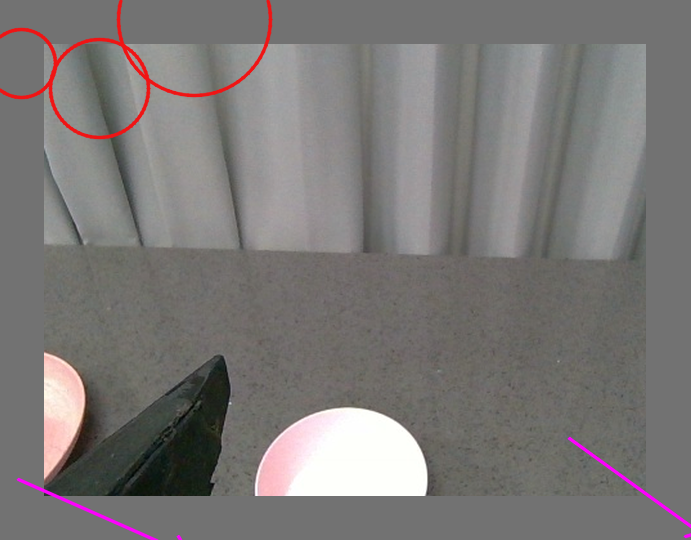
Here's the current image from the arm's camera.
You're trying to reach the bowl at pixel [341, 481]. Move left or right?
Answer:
Should be left.
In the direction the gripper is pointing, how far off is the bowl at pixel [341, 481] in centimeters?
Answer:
The bowl at pixel [341, 481] is 18.8 cm ahead.
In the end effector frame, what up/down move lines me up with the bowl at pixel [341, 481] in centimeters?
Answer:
Jog 29.4 cm down.
